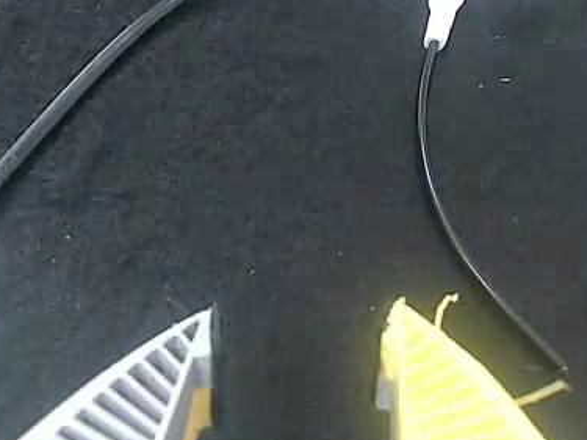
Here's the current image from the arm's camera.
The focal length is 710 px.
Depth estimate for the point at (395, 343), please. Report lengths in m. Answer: 0.122 m
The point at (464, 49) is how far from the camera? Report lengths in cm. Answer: 27.1 cm
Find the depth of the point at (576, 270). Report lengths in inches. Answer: 9.0 in
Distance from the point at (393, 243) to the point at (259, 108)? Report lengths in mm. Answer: 62 mm
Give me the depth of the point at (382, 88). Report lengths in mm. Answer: 250 mm
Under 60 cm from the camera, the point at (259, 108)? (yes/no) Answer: yes
